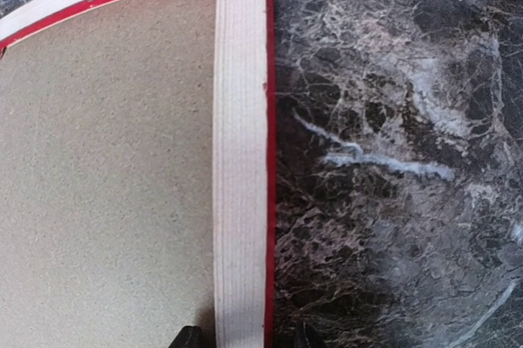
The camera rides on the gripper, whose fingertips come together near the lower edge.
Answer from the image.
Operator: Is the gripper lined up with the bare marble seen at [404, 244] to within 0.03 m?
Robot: nope
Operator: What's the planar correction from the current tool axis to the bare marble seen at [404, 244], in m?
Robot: Move 0.054 m to the right and 0.031 m up.
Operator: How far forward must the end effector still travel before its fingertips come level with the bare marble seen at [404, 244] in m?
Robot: About 0.012 m, forward only.
